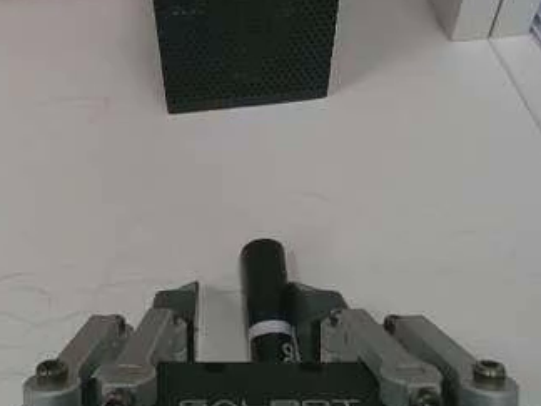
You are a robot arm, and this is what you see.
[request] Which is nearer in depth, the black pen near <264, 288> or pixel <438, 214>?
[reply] the black pen near <264, 288>
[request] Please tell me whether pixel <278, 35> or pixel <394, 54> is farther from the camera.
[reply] pixel <394, 54>
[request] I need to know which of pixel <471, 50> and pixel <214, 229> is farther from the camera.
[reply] pixel <471, 50>
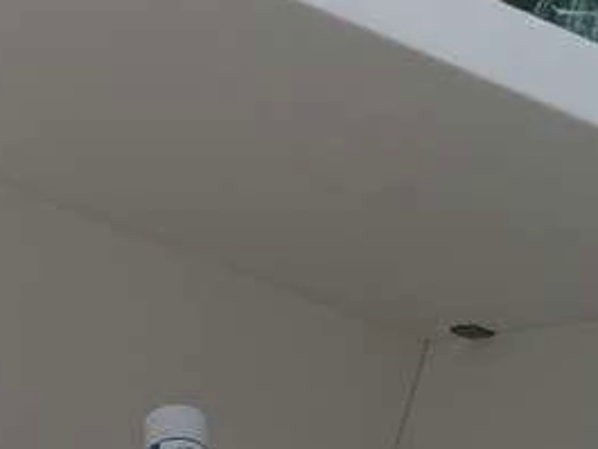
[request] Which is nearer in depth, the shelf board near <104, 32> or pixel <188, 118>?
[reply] the shelf board near <104, 32>
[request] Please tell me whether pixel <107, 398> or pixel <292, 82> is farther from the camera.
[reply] pixel <107, 398>
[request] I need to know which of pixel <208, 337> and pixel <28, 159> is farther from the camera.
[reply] pixel <208, 337>
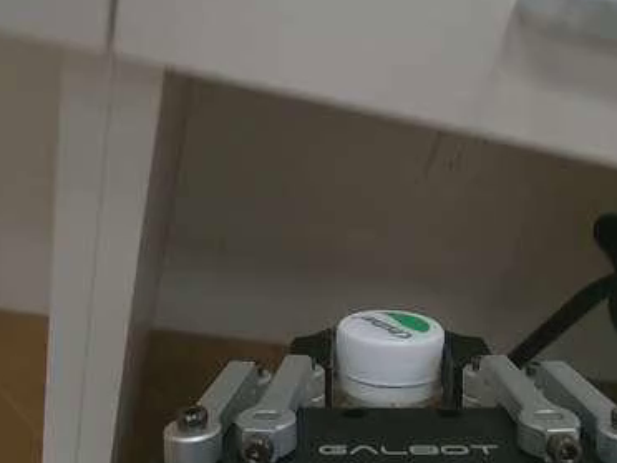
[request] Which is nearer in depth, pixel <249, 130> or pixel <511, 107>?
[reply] pixel <511, 107>
